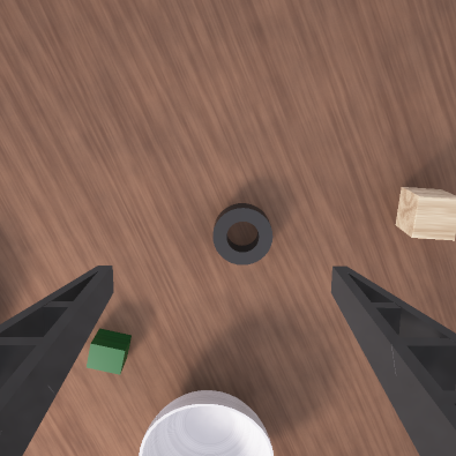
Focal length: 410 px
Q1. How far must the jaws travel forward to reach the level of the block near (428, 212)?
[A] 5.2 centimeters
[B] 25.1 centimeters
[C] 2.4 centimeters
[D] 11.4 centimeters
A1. B

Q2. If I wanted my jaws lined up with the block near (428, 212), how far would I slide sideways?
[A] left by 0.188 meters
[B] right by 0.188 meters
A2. B

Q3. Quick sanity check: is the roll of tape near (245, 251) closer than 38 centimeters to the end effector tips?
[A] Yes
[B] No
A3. A

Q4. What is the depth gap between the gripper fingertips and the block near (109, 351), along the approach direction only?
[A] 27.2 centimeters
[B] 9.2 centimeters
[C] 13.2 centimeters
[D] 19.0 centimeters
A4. A

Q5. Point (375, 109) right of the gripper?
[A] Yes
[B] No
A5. A

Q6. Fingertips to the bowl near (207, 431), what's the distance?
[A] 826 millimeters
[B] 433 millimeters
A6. B

